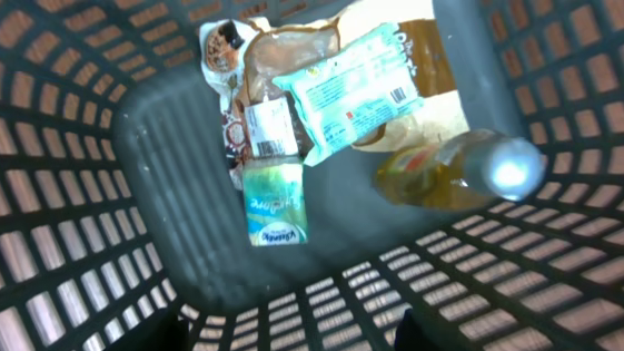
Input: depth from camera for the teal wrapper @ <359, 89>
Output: 11.5 inches
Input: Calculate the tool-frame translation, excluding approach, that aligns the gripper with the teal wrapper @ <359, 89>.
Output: Right 2.6 inches, up 1.0 inches
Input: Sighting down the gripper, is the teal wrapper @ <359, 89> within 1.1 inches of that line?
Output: No
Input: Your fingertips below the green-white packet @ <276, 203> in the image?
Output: Yes
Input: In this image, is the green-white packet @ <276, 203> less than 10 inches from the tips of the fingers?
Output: Yes
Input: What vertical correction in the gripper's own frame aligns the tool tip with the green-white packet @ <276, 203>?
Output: Down 2.5 inches
